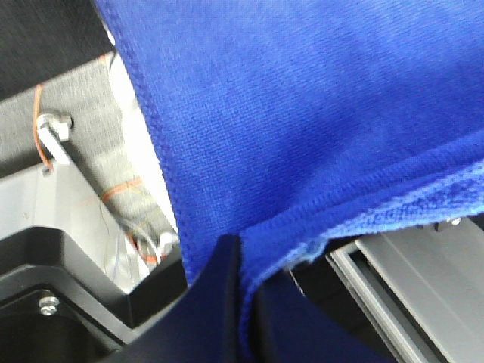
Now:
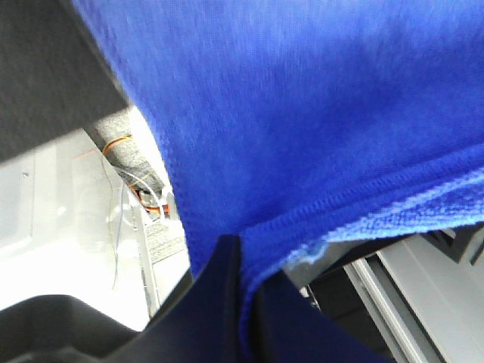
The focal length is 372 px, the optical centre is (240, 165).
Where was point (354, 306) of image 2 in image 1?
[341, 298]
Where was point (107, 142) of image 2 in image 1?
[106, 189]
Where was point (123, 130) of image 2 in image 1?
[121, 177]
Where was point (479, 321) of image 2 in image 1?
[463, 304]
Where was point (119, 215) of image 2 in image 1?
[115, 264]
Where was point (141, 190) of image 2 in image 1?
[138, 239]
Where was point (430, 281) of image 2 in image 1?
[413, 271]
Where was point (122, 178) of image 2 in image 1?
[119, 225]
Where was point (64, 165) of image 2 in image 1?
[63, 210]
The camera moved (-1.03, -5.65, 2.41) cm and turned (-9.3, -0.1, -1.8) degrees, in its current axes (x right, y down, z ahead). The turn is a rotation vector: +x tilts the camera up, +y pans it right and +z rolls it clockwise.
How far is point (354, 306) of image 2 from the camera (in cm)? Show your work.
In image 1: (341, 298)
Lens distortion: small
Corrected for the turn = (341, 298) rotated by (9.3, 0.1, 1.8) degrees = (334, 236)
Disparity in y = 236 − 306 = -70 px
Pixels from centre = 236 − 165 = 71 px
Depth = (focal length × move down − pixels from centre × move ahead) / disparity = (372 × (-5.65) − 71 × 2.41) / (-70) = (-2101.8 − 171.11) / (-70) = -2272.91 / (-70) = 32.5 cm
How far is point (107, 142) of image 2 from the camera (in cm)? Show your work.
In image 1: (106, 189)
Lens distortion: small
Corrected for the turn = (106, 189) rotated by (9.3, 0.1, 1.8) degrees = (107, 124)
Disparity in y = 124 − 142 = -18 px
Pixels from centre = 124 − 165 = -41 px
Depth = (focal length × move down − pixels from centre × move ahead) / disparity = (372 × (-5.65) − (-41) × 2.41) / (-18) = (-2101.8 − (-98.81)) / (-18) = -2002.99 / (-18) = 111.3 cm
